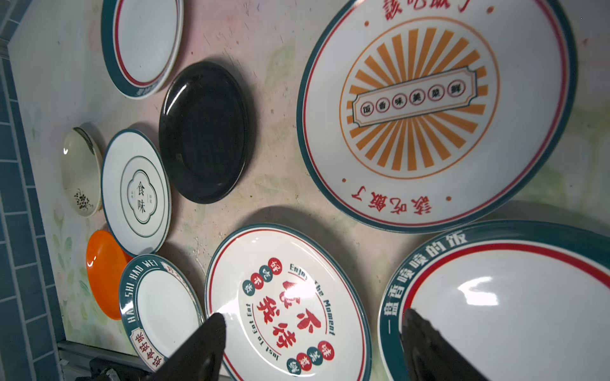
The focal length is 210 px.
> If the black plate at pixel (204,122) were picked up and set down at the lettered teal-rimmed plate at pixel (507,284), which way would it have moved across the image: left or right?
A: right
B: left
A
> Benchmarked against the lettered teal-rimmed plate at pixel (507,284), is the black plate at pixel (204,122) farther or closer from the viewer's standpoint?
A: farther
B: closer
A
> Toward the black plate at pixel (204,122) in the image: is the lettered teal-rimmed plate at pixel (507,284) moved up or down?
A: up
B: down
A
